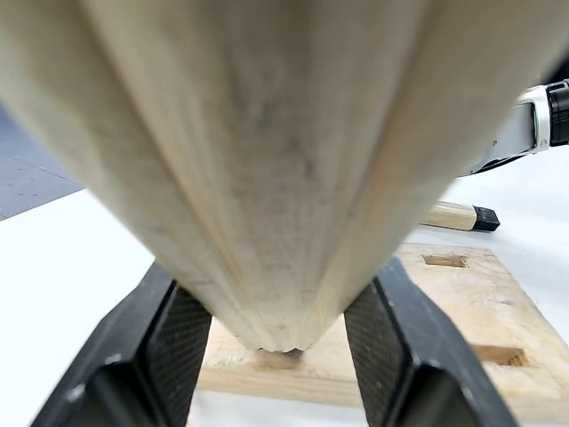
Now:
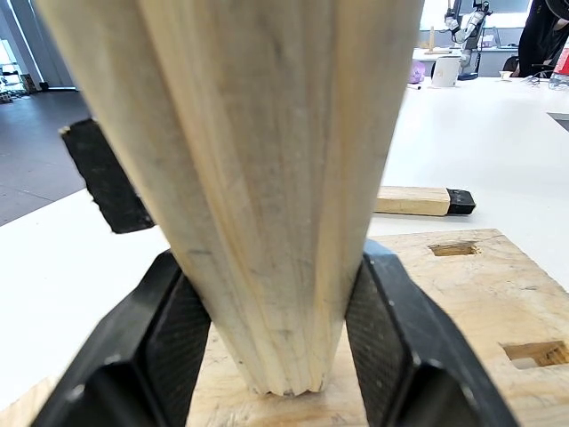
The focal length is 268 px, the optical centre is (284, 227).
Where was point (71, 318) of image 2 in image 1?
hidden
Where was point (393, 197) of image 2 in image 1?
hidden
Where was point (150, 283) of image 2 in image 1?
on the gripper
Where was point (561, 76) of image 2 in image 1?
out of view
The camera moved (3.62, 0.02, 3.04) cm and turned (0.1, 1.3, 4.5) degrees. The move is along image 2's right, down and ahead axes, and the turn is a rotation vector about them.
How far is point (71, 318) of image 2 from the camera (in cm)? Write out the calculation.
In image 1: hidden, so can't triangulate
Depth by eye ≈ 19.3 cm
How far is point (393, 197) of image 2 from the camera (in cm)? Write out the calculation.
In image 1: hidden, so can't triangulate
Depth by eye ≈ 29.3 cm
